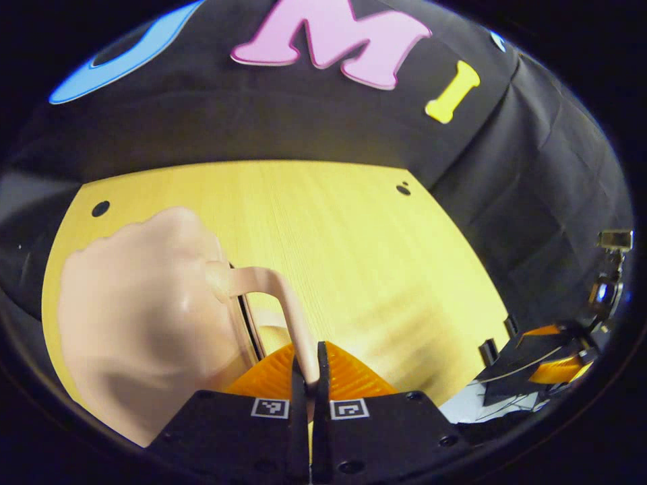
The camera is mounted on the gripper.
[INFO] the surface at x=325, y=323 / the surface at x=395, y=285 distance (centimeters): 18.2
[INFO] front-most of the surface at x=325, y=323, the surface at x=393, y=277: surface at x=325, y=323
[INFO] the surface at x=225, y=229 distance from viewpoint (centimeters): 36.4
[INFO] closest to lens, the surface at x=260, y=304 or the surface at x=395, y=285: surface at x=260, y=304
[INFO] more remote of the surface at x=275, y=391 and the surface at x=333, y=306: surface at x=333, y=306
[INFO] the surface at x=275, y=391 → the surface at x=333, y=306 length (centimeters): 28.4
